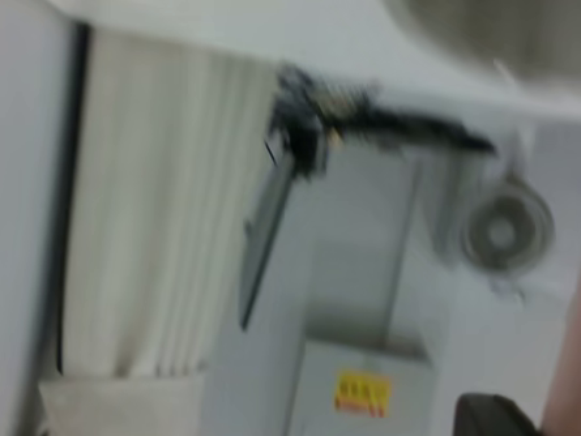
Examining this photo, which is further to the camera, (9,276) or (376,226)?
(376,226)

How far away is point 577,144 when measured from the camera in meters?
2.797

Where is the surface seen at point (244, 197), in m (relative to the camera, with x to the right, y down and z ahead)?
(-0.049, -0.022, 0.845)

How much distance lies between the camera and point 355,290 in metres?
3.155

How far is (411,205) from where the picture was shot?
3116 millimetres

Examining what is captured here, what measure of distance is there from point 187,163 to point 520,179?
2.204m

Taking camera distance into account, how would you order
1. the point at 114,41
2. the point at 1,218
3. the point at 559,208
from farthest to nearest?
the point at 559,208, the point at 114,41, the point at 1,218

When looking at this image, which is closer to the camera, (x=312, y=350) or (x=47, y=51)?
(x=47, y=51)

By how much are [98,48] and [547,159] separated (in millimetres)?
2289

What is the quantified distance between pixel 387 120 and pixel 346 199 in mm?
1499

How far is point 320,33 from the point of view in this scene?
526 mm

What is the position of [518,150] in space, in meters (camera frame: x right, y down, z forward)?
(0.780, -0.230, 2.807)

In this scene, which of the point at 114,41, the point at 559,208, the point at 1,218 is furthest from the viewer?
the point at 559,208

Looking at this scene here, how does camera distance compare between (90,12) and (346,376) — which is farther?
(346,376)

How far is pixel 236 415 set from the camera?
3.182 meters

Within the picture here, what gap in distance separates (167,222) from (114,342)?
0.134 m

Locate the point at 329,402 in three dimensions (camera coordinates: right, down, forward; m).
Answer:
(0.155, 0.733, 3.152)

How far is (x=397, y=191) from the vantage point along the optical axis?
10.232 ft

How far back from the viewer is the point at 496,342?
3.108 meters

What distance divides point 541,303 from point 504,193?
55.2cm

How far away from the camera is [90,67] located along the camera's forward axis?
0.782 metres

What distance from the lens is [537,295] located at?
3.090m

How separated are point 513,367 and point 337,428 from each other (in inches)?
28.18
